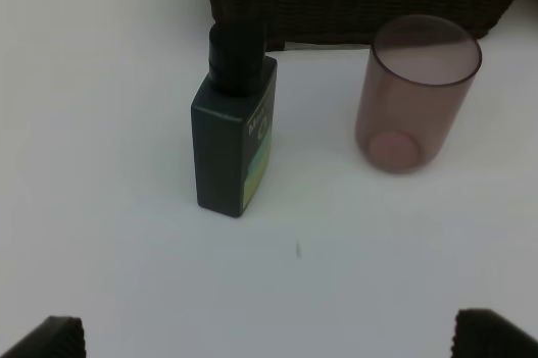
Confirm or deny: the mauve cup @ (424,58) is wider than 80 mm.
No.

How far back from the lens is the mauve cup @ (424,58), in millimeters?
415 mm.

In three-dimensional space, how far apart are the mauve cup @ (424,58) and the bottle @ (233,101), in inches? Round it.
6 in.

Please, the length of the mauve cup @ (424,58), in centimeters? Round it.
11 cm.

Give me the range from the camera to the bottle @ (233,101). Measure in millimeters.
346 mm.

